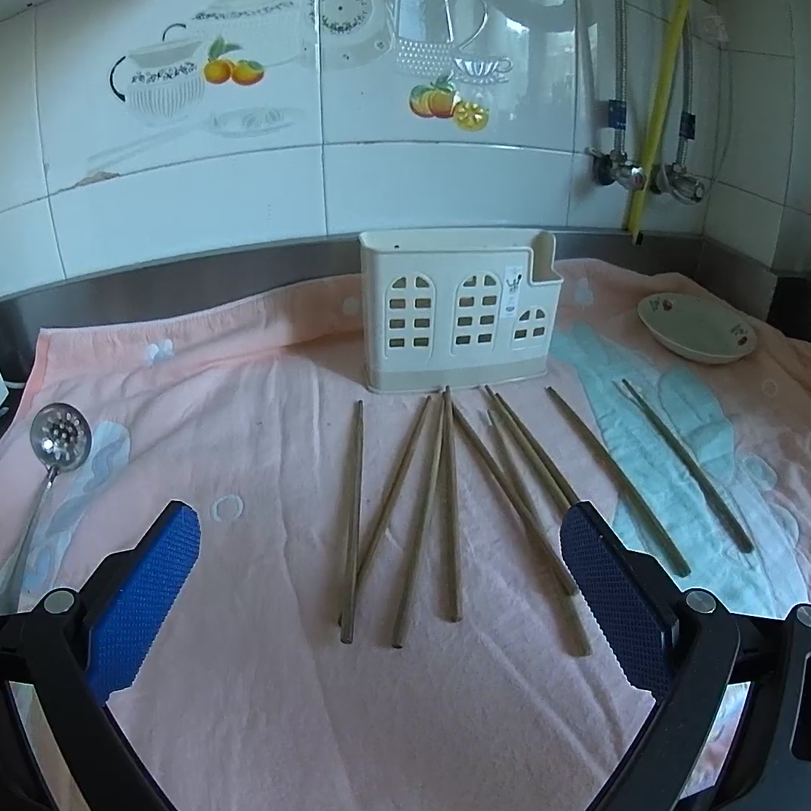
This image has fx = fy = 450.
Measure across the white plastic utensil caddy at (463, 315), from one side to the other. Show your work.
Physical size ~ 15.4 cm
Edges: (459, 229), (467, 386)
Size in the image = sqrt((467 - 459)**2 + (386 - 229)**2) = 157 px
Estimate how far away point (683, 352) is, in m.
0.466
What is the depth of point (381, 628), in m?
0.230
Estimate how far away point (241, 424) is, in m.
0.387
